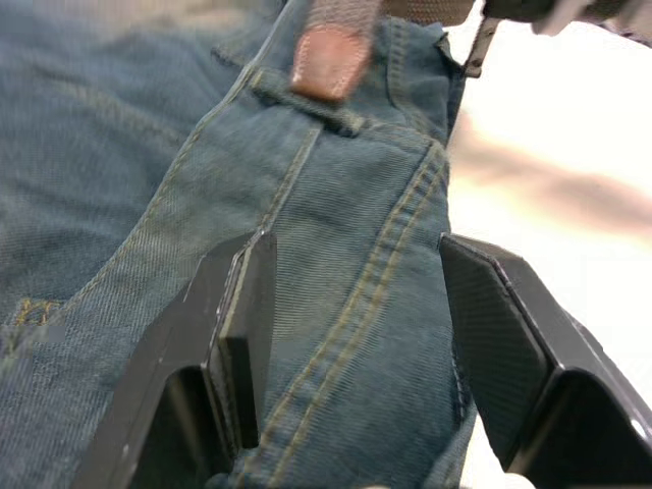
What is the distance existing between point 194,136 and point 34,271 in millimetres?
82

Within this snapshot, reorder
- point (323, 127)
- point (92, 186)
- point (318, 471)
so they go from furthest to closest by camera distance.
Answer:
point (323, 127), point (92, 186), point (318, 471)

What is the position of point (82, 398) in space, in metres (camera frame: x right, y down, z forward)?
(-0.063, 0.040, 0.103)

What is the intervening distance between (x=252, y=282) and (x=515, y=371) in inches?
1.76

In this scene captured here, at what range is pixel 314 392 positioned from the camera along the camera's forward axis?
0.126 m

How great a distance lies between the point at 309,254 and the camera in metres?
0.155

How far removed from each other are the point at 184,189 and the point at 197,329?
4.05 inches

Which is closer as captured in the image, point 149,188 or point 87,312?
point 87,312

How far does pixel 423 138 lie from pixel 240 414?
0.172 meters

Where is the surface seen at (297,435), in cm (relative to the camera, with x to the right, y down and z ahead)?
(-0.8, 5.6, 11.8)

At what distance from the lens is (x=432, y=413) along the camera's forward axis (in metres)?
0.128

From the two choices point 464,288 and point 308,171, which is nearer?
point 464,288

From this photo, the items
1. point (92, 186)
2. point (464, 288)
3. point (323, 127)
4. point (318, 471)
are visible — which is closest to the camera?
point (464, 288)

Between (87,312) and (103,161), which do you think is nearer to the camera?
(87,312)

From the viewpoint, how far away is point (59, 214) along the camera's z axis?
0.454 ft

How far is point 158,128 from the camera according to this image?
178 mm

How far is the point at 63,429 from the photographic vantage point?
0.323ft

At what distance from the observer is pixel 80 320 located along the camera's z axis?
4.53 inches

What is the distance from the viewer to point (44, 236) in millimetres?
132

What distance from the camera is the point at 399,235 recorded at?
165 millimetres

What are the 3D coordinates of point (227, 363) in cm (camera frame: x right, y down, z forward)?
(-1.4, 1.8, 6.0)

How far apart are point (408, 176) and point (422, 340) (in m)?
0.076

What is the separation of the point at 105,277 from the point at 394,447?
0.103 metres
